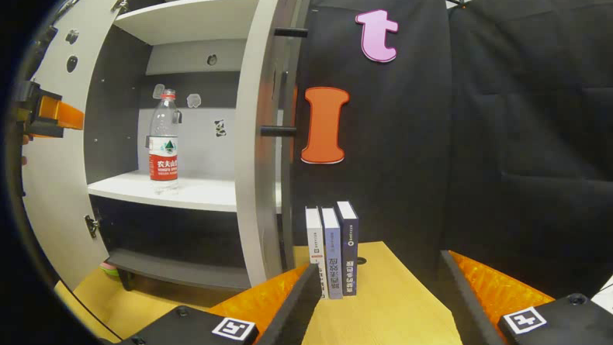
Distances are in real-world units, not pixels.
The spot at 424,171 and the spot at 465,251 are 46.6 centimetres apart.
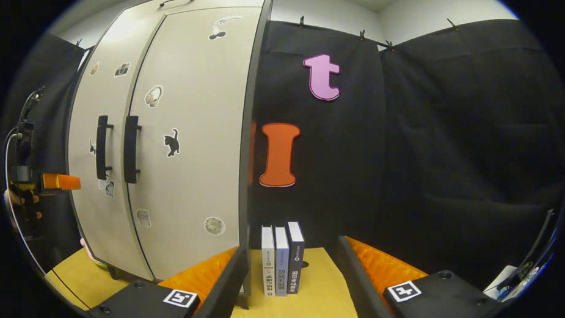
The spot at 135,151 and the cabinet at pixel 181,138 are 10.8 centimetres apart.
